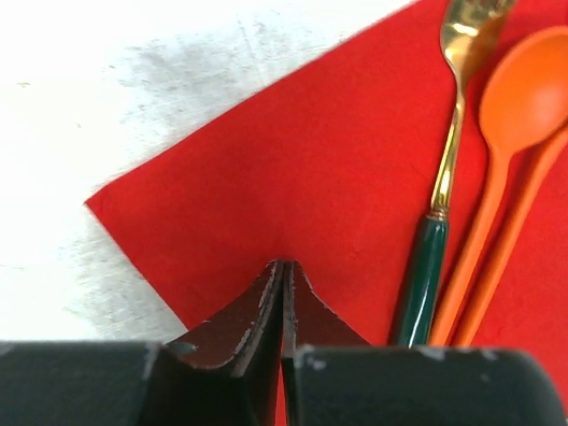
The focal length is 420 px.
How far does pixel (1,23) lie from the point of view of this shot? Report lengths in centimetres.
Pixel (1,23) sits about 11.4 cm away.

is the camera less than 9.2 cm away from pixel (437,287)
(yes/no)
no

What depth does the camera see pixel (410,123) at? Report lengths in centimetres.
That's 15.1 cm.

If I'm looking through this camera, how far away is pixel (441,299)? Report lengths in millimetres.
The camera is 174 mm from pixel (441,299).

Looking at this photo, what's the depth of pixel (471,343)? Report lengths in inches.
7.3 in or so.

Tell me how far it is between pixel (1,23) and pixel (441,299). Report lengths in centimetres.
Around 17.6 cm.

